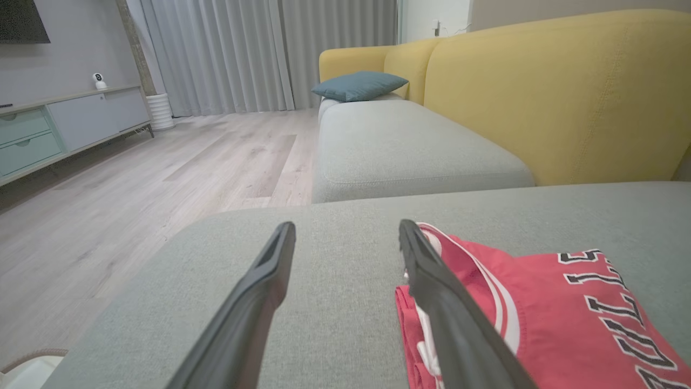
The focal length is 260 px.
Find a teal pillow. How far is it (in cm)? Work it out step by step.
Location: (363, 85)
Opposite edges: (311, 89), (406, 82)
Size in the image = sqrt((406 - 311)^2 + (89 - 82)^2) = 95 px
Real size ≈ 64.8 cm
Depth = focal length * real size / size in the image = 260 * 64.8 / 95 = 177.3 cm
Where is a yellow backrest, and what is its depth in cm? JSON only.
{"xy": [567, 87], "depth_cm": 58.1}
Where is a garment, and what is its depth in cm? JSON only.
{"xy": [557, 303], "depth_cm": 19.5}
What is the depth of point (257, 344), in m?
0.066
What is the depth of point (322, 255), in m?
0.331
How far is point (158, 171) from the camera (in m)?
1.738
